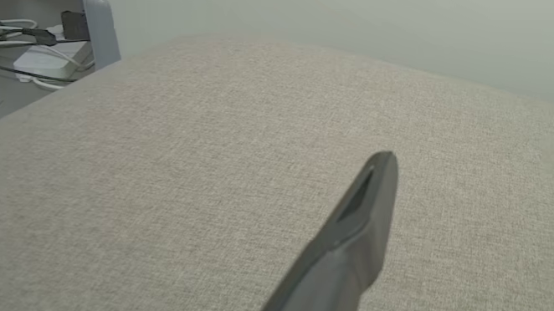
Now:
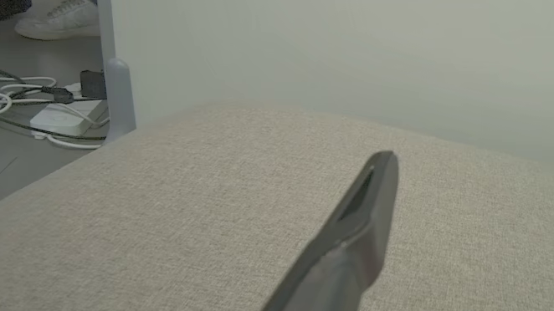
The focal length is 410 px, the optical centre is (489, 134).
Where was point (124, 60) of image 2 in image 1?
out of view
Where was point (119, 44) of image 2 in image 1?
out of view
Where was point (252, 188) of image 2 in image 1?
[241, 114]
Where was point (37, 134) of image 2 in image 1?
[22, 76]
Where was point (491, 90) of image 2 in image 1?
[487, 27]
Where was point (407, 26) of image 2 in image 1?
out of view
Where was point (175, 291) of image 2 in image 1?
[166, 210]
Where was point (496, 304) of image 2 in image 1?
[491, 225]
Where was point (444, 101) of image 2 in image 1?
[439, 39]
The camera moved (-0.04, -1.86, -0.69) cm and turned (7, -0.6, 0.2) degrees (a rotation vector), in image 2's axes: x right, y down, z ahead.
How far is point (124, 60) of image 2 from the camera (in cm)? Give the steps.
Same point in image 1: out of view, so can't triangulate
Estimated depth ≈ 72.2 cm
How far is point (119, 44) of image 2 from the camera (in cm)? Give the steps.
Same point in image 1: out of view, so can't triangulate
Estimated depth ≈ 71.1 cm
